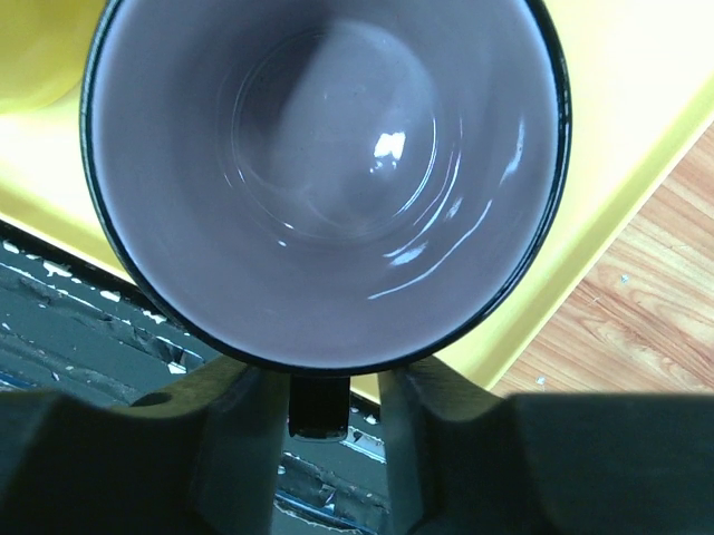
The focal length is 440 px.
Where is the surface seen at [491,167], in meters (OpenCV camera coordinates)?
(0.028, -0.020, 0.087)

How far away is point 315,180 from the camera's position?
11.2cm

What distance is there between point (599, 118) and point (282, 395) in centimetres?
14.8

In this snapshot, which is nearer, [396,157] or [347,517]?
[396,157]

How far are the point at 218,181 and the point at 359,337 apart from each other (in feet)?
0.160

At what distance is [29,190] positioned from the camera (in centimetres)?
15.9

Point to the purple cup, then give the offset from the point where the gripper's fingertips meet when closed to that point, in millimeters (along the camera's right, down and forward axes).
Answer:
(324, 167), offset (-1, -45, -37)

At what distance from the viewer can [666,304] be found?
0.621 ft

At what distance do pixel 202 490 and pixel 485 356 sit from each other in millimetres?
150

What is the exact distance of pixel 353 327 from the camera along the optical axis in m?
0.088

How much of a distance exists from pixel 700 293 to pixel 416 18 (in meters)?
0.182

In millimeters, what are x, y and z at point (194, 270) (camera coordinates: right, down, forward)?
(-31, 1, 85)

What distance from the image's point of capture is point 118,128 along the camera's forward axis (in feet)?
0.246

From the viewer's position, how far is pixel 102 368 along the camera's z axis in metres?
0.192

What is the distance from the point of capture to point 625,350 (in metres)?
0.197

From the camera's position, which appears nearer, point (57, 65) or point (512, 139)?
point (512, 139)

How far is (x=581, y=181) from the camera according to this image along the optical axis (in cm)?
16.6

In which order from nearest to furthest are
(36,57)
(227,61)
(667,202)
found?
(227,61) < (36,57) < (667,202)
